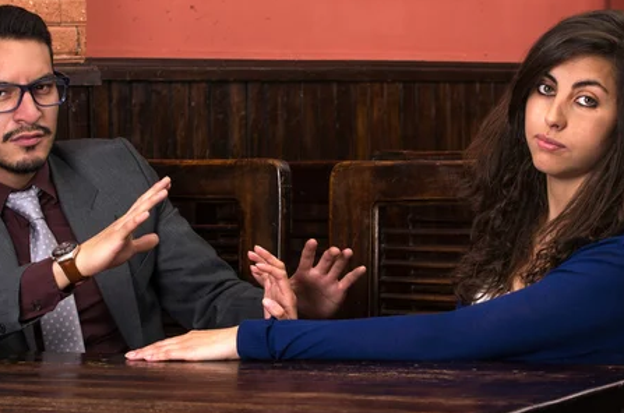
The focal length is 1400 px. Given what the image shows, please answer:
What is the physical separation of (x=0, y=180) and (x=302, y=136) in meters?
2.22

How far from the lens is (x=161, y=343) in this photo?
218 cm

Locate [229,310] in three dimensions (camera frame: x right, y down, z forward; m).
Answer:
(-0.17, 0.21, 2.86)

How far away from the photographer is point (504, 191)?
2417 mm

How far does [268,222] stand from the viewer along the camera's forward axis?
285 centimetres

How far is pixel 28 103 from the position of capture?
113 inches

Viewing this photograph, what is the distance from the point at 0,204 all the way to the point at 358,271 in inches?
32.1

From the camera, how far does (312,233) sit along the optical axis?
11.0 ft

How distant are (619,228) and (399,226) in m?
0.74

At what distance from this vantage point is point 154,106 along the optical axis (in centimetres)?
479

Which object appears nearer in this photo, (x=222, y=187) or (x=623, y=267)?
(x=623, y=267)

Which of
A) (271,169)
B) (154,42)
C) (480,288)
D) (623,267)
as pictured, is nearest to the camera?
(623,267)

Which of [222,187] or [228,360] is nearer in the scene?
[228,360]

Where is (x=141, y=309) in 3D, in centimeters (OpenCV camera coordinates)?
(-36, 22, 294)

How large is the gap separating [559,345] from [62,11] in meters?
2.32

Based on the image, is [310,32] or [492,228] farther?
[310,32]

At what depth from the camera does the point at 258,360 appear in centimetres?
208

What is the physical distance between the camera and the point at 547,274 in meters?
2.08

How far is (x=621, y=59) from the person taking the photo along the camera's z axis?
2.20 metres

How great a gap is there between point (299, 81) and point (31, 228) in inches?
87.3

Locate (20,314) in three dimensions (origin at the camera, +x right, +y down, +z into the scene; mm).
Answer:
(-532, 197, 2550)

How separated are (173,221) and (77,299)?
28 centimetres

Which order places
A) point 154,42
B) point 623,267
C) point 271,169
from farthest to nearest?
point 154,42, point 271,169, point 623,267
